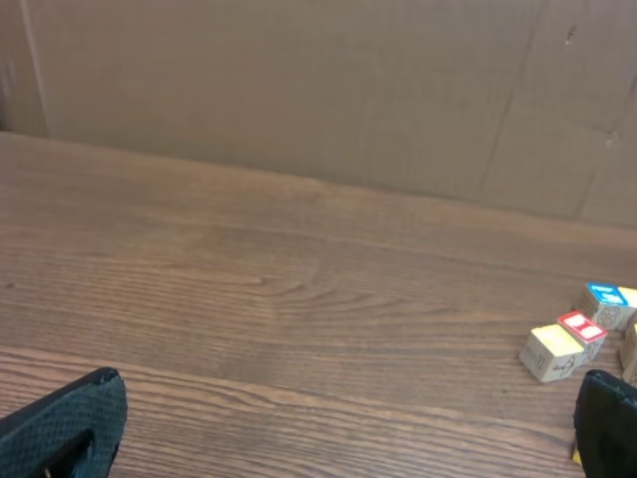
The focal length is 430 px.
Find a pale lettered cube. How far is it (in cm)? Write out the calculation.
Position in the image: (551, 352)
Edges: (531, 334), (570, 373)
Span in the image = sqrt((570 - 531)^2 + (373 - 334)^2) = 55 px
Actual span ≈ 4.1 cm
Distance = focal length * actual span / span in the image = 430 * 4.1 / 55 = 32.1 cm
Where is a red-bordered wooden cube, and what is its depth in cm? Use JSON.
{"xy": [587, 331], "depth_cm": 34.7}
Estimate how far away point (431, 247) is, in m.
0.49
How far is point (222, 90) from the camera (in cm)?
57.9
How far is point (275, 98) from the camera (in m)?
0.58
